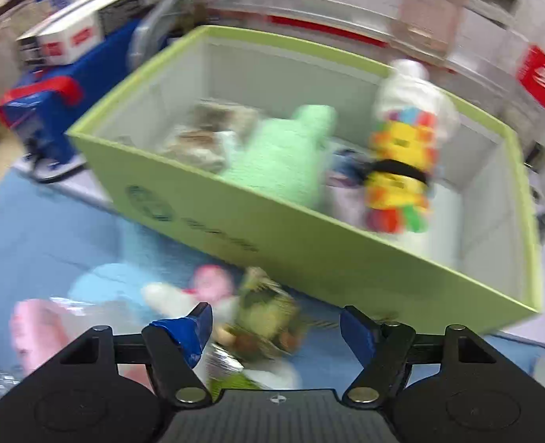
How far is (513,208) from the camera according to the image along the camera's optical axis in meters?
0.15

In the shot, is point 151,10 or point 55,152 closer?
point 55,152

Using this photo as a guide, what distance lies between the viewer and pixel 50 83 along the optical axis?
190 mm

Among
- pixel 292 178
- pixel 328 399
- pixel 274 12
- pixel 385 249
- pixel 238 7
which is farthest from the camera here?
pixel 274 12

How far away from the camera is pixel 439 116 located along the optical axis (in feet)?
0.54

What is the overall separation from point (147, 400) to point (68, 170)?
26.2 cm

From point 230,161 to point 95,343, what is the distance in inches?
6.03

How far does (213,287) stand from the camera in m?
0.17

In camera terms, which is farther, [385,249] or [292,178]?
[292,178]

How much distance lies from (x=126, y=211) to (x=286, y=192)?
4.77 inches

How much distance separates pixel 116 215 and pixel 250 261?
0.14 metres

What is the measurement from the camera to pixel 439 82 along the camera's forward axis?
8.81 inches

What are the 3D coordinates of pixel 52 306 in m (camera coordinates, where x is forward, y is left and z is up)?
(0.134, 0.131, -0.048)

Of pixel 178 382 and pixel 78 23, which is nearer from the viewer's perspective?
pixel 178 382

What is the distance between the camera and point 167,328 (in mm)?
91

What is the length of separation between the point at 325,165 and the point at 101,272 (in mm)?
191

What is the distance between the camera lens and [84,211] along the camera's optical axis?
9.14 inches

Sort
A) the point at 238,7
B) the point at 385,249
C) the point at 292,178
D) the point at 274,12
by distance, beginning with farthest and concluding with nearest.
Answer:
the point at 274,12 > the point at 238,7 > the point at 292,178 > the point at 385,249

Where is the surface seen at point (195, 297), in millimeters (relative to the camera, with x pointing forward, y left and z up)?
(164, 45, -44)

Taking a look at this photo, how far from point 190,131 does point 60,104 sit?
0.14 m

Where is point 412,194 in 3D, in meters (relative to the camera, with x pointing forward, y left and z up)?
(0.152, -0.078, 0.016)

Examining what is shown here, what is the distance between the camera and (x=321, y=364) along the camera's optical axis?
179mm

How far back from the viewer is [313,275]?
0.16 m
